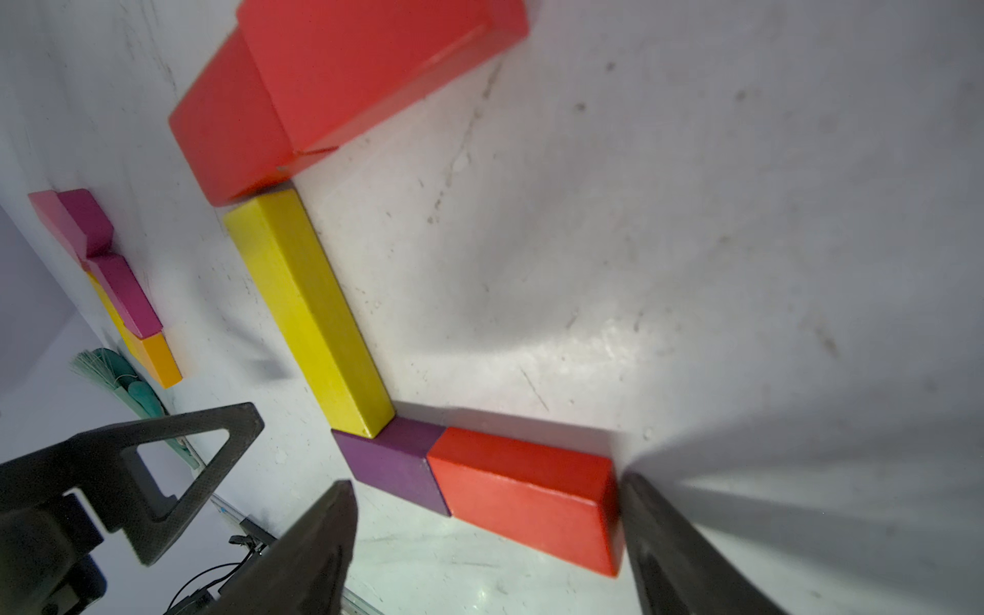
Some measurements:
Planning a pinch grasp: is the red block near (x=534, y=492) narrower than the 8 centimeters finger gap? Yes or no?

Yes.

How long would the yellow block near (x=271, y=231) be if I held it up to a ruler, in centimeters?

8.9 centimeters.

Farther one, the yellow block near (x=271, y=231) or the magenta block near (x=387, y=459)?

The magenta block.

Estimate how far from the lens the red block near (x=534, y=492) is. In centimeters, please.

9.8 centimeters.

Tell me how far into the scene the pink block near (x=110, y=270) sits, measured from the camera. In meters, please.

0.258 meters.

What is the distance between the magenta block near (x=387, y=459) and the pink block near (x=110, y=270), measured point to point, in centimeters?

28.3 centimeters.

